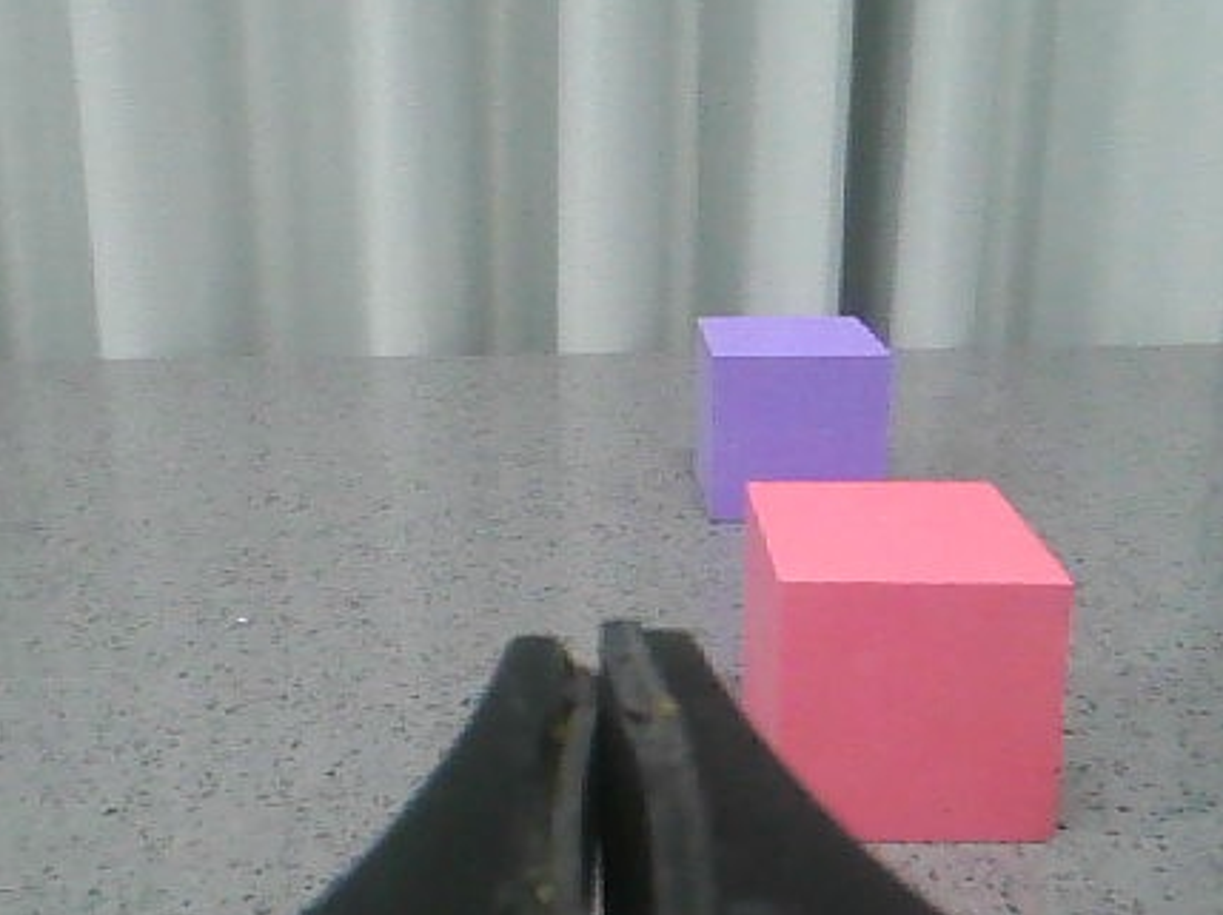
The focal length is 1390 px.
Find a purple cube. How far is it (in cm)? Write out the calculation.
Position in the image: (796, 391)
Edges: (702, 419), (888, 419)
Apparent size = 888 − 702 = 186 px
Physical size ≈ 6.4 cm
Depth = focal length × physical size / apparent size = 1390 × 6.4 / 186 = 47.8 cm
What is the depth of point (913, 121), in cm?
70.0
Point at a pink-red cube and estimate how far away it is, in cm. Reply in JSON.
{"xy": [905, 600], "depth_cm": 28.7}
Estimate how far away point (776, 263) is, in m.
0.723
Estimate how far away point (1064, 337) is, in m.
0.760
